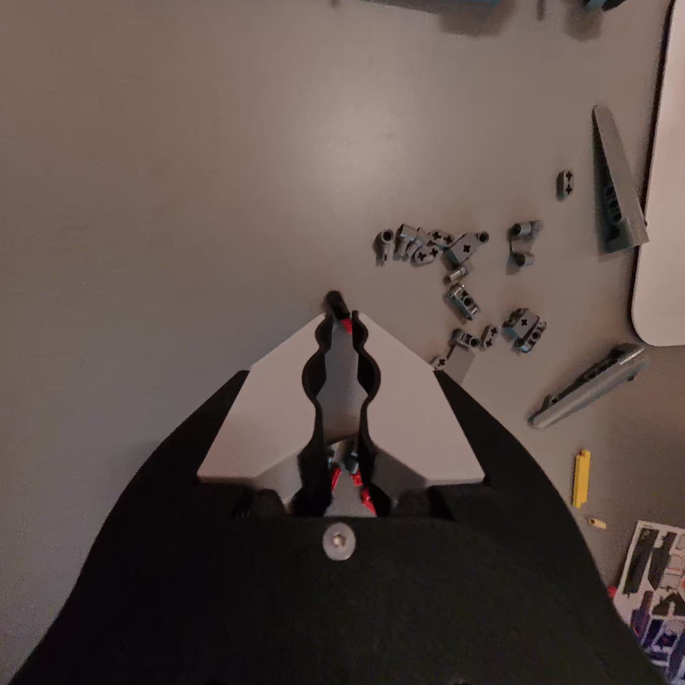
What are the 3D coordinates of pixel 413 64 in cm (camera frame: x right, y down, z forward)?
(3.6, -14.2, 14.7)

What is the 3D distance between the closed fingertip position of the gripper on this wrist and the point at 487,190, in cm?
11.1

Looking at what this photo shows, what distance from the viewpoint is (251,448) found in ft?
0.23

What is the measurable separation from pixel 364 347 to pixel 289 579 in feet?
0.24

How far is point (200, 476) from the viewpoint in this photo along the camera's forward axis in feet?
0.21

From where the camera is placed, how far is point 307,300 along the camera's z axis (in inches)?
6.01

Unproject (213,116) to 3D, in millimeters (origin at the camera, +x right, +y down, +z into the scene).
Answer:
(-59, -103, 132)

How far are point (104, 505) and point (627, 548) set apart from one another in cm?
37.0

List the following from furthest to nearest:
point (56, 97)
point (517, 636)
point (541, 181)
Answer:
point (541, 181), point (56, 97), point (517, 636)

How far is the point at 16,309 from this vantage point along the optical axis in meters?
0.13

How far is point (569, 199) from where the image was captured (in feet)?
0.58

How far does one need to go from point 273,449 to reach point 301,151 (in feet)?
0.46

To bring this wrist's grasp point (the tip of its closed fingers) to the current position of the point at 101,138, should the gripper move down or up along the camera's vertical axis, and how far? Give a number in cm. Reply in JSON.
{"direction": "up", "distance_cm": 7.3}

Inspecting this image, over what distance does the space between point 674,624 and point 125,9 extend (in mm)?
566

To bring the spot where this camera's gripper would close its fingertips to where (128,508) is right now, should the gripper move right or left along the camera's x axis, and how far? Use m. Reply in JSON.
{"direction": "left", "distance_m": 0.043}

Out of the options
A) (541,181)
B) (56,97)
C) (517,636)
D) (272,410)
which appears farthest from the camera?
(541,181)

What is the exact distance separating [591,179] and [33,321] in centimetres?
31.0

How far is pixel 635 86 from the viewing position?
0.17m

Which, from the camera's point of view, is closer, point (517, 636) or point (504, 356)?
point (517, 636)

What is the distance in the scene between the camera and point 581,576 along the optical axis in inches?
1.93

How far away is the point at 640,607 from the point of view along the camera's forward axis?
0.24 metres

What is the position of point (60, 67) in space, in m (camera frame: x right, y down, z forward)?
(-0.115, -0.112, 0.117)

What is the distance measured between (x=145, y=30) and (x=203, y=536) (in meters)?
0.19

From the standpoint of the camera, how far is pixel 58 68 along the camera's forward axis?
0.12 meters

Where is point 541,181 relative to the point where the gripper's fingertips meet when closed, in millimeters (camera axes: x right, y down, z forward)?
(118, -81, 19)

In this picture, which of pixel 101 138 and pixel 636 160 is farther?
pixel 636 160

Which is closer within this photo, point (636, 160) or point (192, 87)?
point (192, 87)
